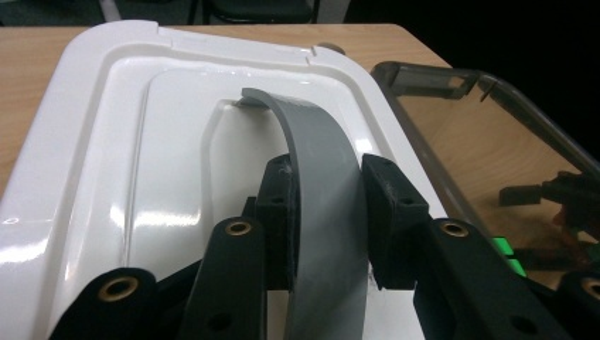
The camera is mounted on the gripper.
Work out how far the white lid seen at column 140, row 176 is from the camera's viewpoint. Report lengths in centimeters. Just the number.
12.0
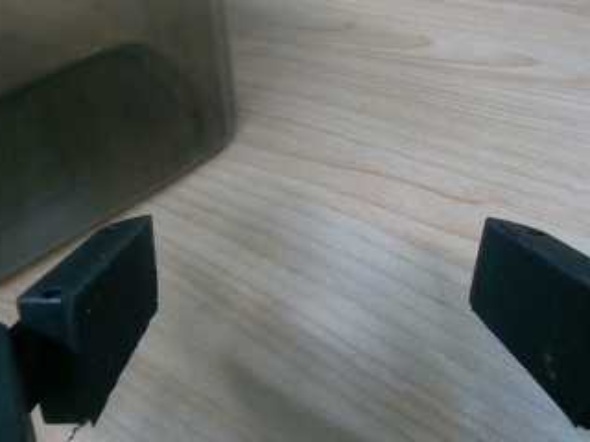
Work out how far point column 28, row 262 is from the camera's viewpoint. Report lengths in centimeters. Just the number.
13.9
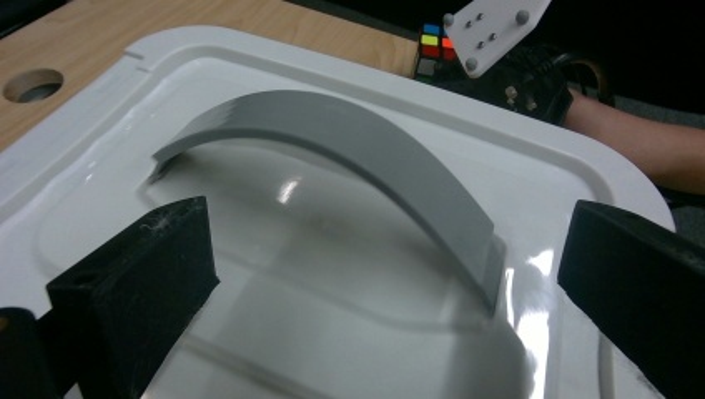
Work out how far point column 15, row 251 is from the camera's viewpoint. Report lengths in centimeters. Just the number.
12.4
